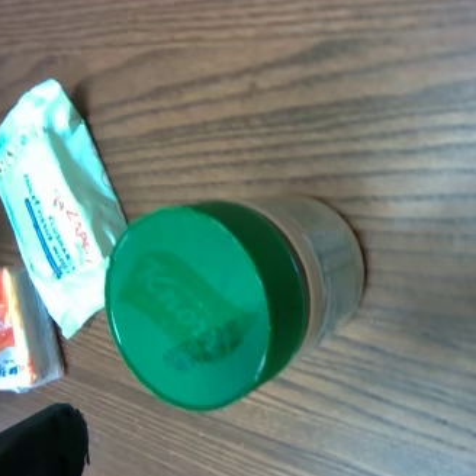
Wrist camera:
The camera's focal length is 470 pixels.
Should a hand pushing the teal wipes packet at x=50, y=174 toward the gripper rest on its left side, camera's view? yes
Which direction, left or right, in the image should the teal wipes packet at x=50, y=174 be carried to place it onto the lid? right
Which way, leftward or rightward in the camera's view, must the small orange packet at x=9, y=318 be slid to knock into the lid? rightward
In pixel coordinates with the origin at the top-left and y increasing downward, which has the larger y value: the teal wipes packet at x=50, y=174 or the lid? the lid
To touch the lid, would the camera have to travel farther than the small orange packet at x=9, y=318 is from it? no
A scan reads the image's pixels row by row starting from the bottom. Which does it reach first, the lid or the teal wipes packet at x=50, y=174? the lid
